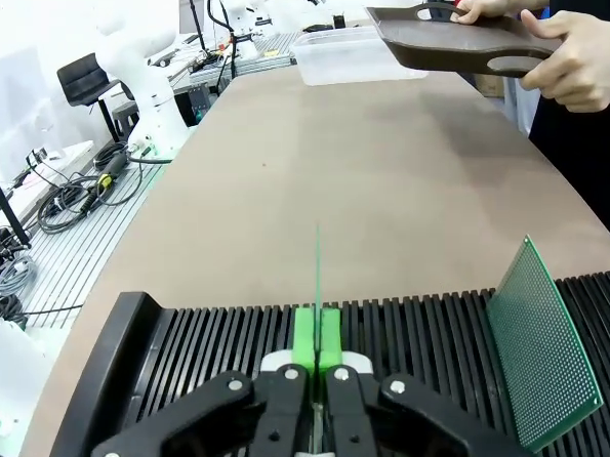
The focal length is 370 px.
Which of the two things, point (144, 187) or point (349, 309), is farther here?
point (144, 187)

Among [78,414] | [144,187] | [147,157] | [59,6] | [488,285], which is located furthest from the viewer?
[59,6]

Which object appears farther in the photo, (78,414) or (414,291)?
(414,291)

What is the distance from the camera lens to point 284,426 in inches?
3.28

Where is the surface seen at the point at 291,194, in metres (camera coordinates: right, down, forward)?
(-0.017, -0.043, 0.462)

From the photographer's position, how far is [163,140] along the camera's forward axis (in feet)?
3.160

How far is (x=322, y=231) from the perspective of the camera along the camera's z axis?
392 millimetres

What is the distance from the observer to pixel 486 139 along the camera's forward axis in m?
0.493

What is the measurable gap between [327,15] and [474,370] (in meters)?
3.444

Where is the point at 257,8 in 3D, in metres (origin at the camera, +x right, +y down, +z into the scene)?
(-0.362, -1.661, 2.420)

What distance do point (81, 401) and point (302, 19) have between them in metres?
3.478

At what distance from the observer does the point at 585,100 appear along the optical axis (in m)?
0.263

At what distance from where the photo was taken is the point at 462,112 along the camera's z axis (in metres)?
0.585

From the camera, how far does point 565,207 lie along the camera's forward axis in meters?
0.348

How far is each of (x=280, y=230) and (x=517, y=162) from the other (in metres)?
0.329

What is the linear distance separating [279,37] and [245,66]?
0.690m

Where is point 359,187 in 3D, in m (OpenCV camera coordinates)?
(0.067, -0.051, 0.448)

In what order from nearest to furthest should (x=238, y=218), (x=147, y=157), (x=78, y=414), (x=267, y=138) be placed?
(x=78, y=414), (x=238, y=218), (x=267, y=138), (x=147, y=157)

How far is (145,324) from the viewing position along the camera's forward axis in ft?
0.928

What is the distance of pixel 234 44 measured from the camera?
1.797 metres

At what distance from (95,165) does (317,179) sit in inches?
35.75

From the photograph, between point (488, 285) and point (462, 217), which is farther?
point (462, 217)

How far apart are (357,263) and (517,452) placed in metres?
0.277
